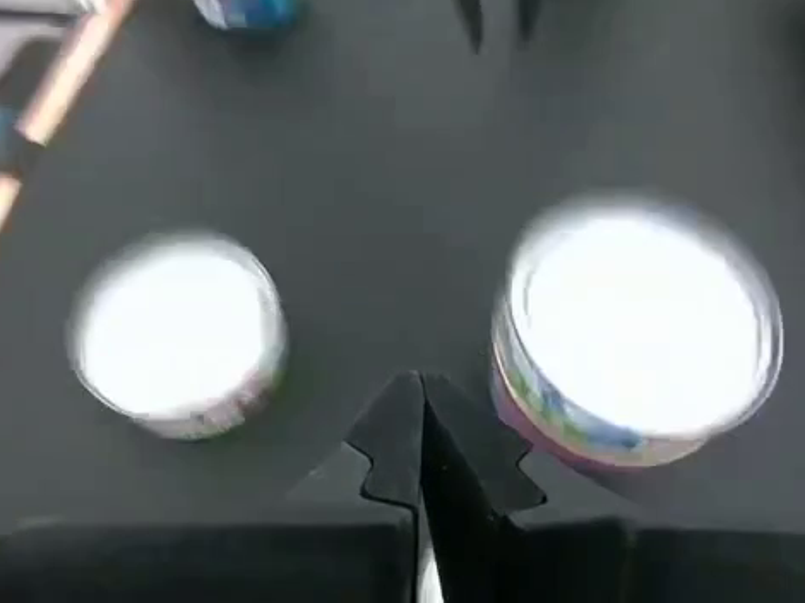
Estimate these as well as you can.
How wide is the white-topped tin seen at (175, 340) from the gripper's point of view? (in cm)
8.7 cm
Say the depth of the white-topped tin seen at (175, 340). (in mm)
232 mm
